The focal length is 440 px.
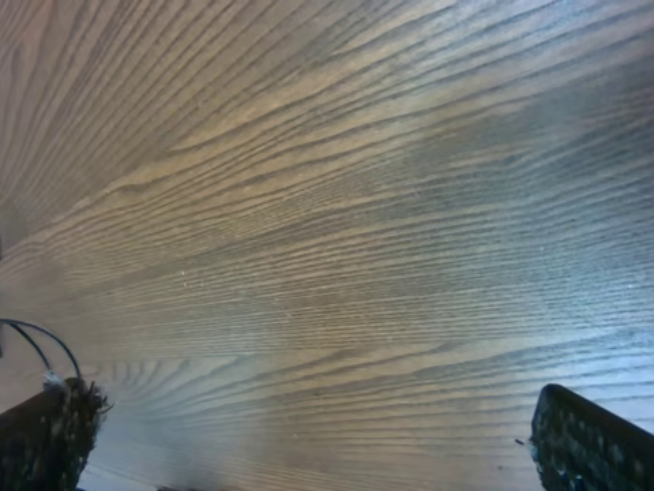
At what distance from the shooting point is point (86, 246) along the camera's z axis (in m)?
0.40

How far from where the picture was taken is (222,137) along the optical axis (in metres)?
0.26

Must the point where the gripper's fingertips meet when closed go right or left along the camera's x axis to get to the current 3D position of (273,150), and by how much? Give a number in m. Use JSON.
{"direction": "left", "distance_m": 0.029}

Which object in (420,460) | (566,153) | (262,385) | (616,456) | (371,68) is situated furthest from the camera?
(262,385)

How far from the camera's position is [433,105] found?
19.5 cm

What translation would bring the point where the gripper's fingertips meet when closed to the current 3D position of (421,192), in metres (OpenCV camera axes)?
(0.047, -0.060, 0.121)

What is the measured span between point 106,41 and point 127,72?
0.074 ft

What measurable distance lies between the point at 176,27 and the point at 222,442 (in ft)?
1.21

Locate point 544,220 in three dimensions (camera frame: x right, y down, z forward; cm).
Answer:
(9.5, -1.1, 19.3)

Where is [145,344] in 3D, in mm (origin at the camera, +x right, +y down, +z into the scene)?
(-176, 96, 426)

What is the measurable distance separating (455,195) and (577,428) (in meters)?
0.14

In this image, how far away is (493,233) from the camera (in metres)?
0.21

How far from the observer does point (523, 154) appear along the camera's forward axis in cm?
18.6

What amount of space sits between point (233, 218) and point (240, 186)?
26mm

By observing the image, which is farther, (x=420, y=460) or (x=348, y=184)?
(x=420, y=460)

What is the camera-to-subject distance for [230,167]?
10.63 inches

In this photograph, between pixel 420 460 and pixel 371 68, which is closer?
pixel 371 68

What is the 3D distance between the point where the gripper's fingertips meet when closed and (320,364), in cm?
22.0

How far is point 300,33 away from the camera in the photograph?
0.21m

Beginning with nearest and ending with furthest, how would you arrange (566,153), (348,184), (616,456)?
(616,456), (566,153), (348,184)

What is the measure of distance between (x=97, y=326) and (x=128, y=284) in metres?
0.11

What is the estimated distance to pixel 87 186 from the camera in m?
0.36

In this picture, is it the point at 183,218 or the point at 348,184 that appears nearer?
the point at 348,184

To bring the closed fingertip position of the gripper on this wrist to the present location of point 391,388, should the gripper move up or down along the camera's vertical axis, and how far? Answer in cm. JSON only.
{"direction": "down", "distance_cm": 5.7}

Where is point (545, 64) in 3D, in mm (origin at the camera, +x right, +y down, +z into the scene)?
(83, -69, 168)

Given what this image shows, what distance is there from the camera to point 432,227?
221 mm

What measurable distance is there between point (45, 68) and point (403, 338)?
317 millimetres
